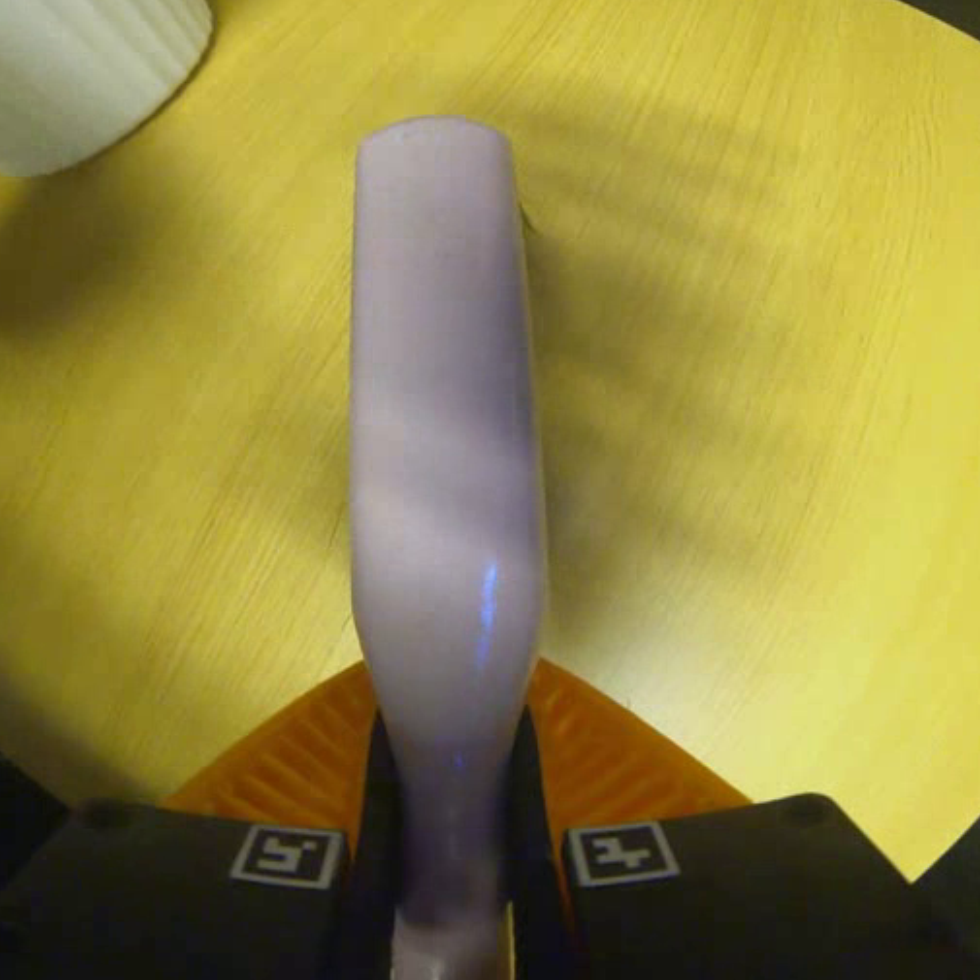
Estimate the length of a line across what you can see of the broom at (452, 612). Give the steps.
True size ≈ 3.2 cm
Edges: (354, 612), (542, 612)
Size in the image = 542 - 354 = 188 px
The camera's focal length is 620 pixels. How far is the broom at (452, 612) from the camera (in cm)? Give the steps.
Depth = focal length * true size / size in the image = 620 * 3.2 / 188 = 10.6 cm
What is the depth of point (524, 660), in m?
0.101
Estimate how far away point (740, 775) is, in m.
0.162
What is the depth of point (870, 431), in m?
0.164
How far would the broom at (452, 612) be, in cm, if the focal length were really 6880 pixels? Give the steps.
Depth = focal length * true size / size in the image = 6880 * 3.2 / 188 = 117.1 cm
